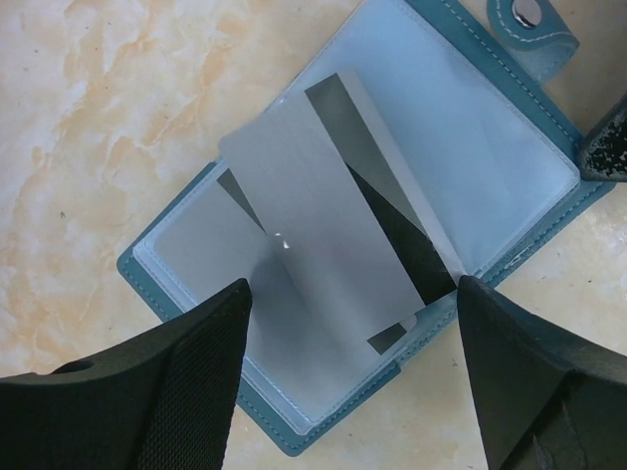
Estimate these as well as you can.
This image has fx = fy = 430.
does the tool need to go right to center on the card holder near (485, 136)
Yes.
Would the card holder near (485, 136) remain out ahead of the end effector after it moves 2 inches forward?
No.
